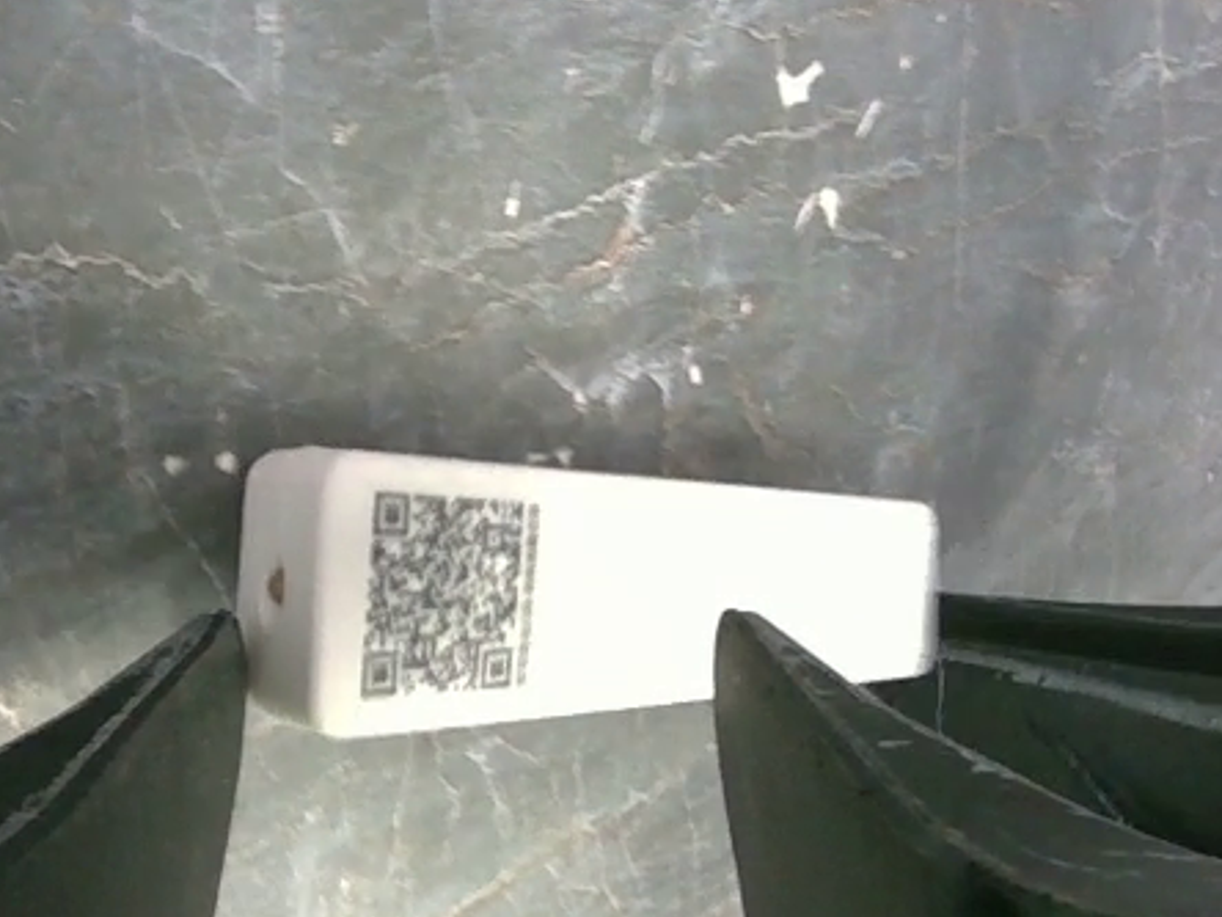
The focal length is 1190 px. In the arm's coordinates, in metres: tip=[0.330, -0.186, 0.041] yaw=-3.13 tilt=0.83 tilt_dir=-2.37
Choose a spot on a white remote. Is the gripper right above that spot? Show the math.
White remote: pixel (469, 596)
Spot straight below the gripper: (452, 625)
Error right in the image ≈ 0.004 m
Error up in the image ≈ 0.003 m
Image right, in the arm's axes = (cos(yaw), sin(yaw)) = (cos(-3.13), sin(-3.13)) = (-1.000, -0.012)
Image up, in the arm's axes = (-sin(yaw), cos(yaw)) = (0.012, -1.000)
Move = error right × image right + error up × image up = 0.004 × (-1.000, -0.012) + 0.003 × (0.012, -1.000) = (-0.004, -0.003) m
Target = tip + move = (0.330, -0.186) + (-0.004, -0.003) = (0.326, -0.189) m
Length of the move = √((-0.004)² + (-0.003)²) = 0.005 m
Lined up (within 0.02 m)? 0.005 < 0.02, so yes
